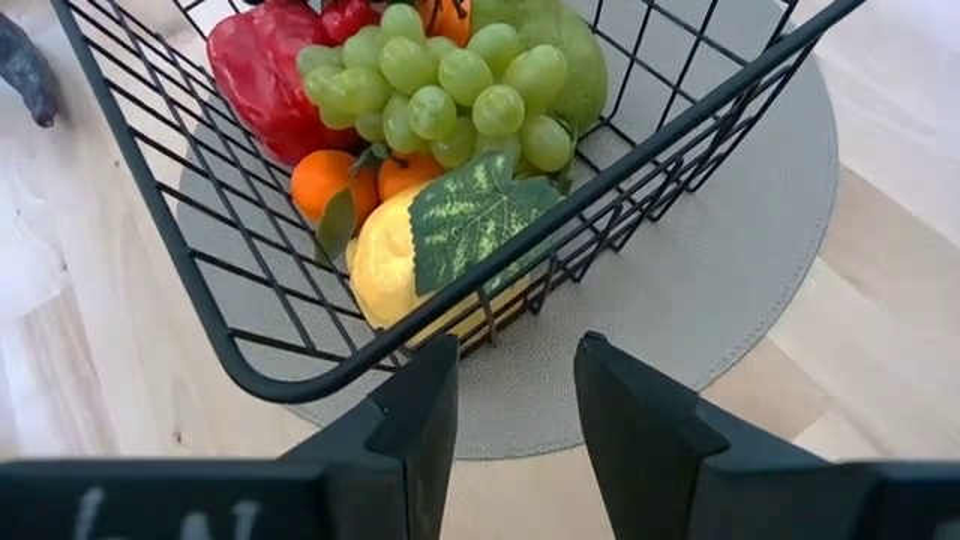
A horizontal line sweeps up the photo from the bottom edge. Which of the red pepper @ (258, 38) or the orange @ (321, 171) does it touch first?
The orange
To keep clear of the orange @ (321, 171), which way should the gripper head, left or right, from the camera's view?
Right
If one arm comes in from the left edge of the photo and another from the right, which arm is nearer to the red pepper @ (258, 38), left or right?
Left
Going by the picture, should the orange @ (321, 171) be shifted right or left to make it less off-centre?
Right
